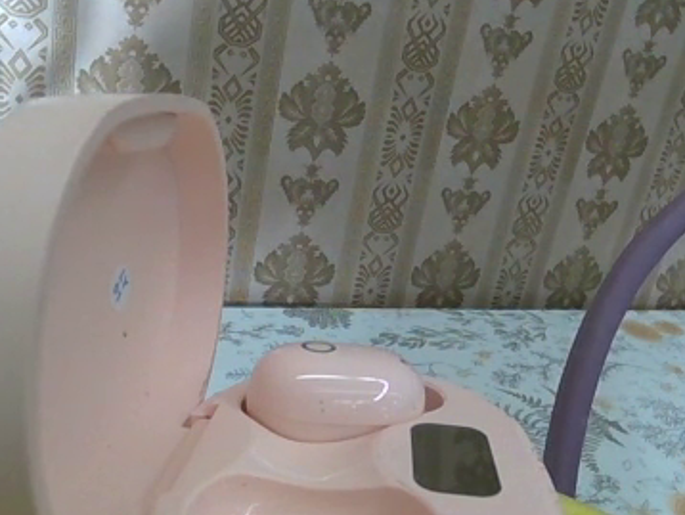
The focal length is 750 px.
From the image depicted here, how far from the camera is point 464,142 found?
0.620 m

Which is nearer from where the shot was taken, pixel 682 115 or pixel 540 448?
pixel 540 448

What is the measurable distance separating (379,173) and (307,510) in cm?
54.6

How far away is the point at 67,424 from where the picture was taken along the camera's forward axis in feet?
0.204

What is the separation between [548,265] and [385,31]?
0.921 feet

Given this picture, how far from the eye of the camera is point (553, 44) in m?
0.609

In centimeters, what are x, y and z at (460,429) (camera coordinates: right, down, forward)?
(1.3, 1.9, 8.2)

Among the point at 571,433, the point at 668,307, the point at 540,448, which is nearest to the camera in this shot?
the point at 571,433

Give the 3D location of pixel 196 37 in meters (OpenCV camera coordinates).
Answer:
(-0.101, -0.152, 0.516)

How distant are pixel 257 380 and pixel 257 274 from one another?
1.730ft

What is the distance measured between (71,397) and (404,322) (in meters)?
0.568

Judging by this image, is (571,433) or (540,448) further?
(540,448)

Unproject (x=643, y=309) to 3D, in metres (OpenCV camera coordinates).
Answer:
(0.315, 0.054, 0.776)

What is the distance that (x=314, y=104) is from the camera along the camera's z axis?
22.22 inches

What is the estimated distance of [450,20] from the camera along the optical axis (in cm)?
57.2

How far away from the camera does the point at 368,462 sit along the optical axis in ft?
0.243

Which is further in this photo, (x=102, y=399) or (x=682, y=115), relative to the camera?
(x=682, y=115)

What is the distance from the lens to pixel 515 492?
6.9 cm

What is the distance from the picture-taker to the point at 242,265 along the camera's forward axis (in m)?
0.599

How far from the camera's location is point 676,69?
0.661 m

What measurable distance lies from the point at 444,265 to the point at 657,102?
0.790 feet

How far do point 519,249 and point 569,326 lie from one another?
8.3 cm

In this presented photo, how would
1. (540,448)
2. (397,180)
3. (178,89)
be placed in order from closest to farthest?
(540,448)
(178,89)
(397,180)
